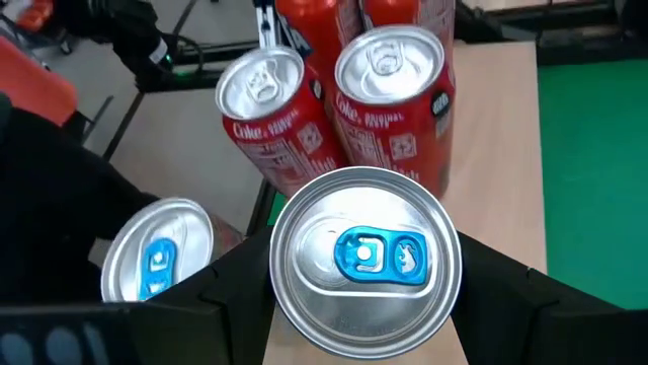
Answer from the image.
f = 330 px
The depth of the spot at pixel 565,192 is 0.269 metres.
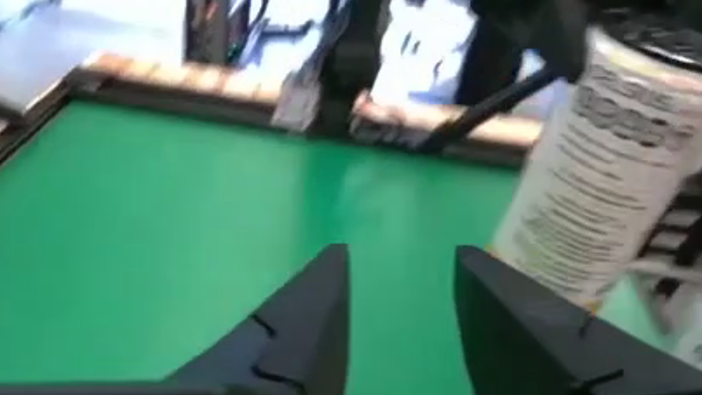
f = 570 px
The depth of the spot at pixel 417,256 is 0.626 metres.
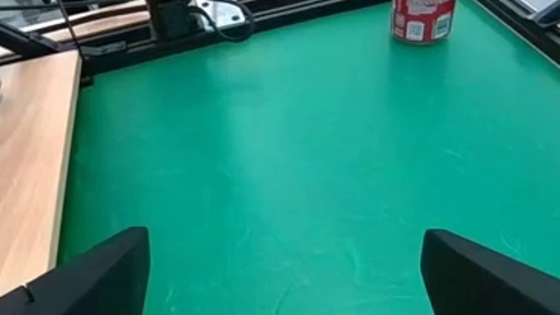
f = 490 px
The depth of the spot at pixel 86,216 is 0.419 metres.
